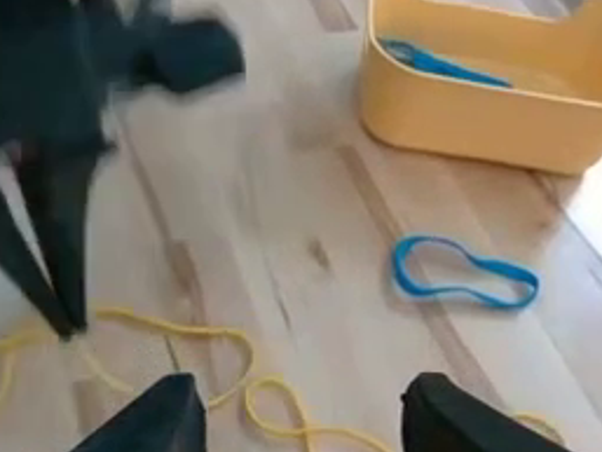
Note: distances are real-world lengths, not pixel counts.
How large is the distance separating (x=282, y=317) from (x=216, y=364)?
0.040 m

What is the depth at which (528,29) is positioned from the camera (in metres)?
0.474

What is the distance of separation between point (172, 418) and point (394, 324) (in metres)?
0.277

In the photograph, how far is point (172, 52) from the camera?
0.272 meters

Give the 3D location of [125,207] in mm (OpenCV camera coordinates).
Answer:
(-87, -9, 373)

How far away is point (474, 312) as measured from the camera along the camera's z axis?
368mm

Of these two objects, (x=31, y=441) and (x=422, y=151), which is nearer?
(x=31, y=441)

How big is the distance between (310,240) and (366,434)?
0.344ft

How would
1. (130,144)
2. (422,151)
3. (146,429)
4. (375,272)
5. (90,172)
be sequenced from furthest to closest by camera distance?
1. (422,151)
2. (130,144)
3. (375,272)
4. (90,172)
5. (146,429)

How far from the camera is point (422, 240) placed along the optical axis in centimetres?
38.9

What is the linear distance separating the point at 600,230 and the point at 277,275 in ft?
0.595

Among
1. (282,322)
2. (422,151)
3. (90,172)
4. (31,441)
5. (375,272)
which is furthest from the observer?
(422,151)

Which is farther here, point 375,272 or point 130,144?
point 130,144

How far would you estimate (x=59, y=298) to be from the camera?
0.284m

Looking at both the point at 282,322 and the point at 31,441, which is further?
the point at 282,322

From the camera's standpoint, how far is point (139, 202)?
37.5cm

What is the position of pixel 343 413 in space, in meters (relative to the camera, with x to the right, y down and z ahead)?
(0.017, 0.079, 0.320)

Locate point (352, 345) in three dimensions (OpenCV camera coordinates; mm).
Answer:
(23, 54, 344)

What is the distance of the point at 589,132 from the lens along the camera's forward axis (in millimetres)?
406

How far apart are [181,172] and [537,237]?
18.9 cm

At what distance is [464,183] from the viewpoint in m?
0.425

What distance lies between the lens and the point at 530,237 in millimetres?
408

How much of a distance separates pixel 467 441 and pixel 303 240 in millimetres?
296
